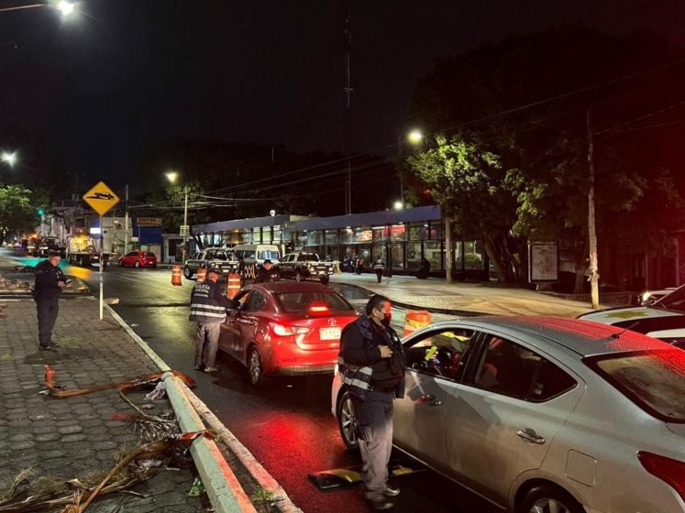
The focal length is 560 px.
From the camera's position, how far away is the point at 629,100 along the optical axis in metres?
20.3

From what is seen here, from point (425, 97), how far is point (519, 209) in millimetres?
8651

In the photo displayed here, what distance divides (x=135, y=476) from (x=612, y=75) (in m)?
22.4

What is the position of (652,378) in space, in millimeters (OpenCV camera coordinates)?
(1929, 762, 3442)

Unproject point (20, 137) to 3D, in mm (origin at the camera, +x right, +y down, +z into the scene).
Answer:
(-33226, -12264, 58805)

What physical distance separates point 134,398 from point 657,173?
65.7 feet

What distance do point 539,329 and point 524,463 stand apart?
0.99 m

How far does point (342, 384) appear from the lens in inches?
214

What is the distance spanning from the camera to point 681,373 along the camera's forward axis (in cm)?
356

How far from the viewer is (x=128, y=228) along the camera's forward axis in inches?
2602

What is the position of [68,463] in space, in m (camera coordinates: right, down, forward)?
(-2.39, 1.81, 4.96)

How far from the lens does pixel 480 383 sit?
13.3 ft

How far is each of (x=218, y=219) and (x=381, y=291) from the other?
47903 mm

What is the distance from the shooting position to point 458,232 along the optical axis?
27520 mm

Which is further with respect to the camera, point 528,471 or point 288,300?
point 288,300

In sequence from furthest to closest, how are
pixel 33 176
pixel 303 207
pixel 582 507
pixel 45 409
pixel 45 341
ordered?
pixel 303 207, pixel 33 176, pixel 45 341, pixel 45 409, pixel 582 507

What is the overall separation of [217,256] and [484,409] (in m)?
29.3

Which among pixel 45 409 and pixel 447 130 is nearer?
pixel 45 409

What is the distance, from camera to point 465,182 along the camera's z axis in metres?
25.6

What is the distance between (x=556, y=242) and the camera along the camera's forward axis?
26.0 m

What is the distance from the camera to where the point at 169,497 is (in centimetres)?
441

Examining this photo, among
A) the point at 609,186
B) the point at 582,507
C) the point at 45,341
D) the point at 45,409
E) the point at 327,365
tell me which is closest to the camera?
the point at 582,507

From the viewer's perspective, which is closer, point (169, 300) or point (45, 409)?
point (45, 409)
